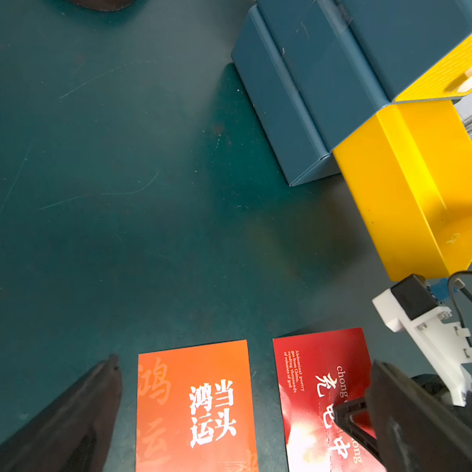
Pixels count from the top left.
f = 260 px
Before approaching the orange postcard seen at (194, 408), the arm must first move 4 cm to the left and 13 cm down.
